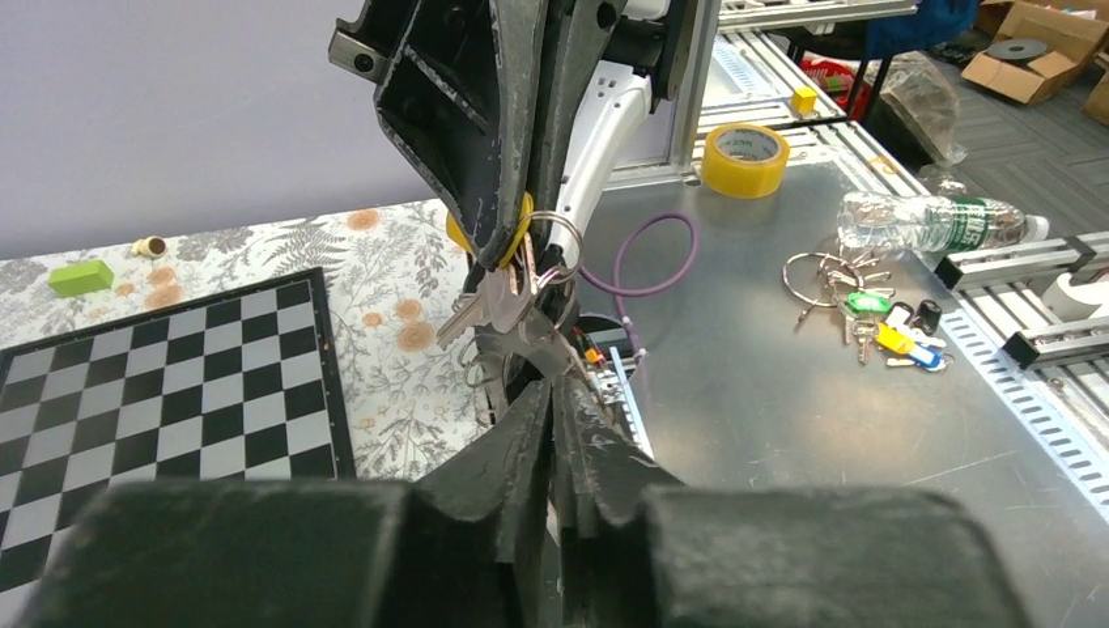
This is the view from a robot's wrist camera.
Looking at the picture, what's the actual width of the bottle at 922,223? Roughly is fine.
6 cm

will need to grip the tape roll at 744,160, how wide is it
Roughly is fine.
I'd estimate 10 cm.

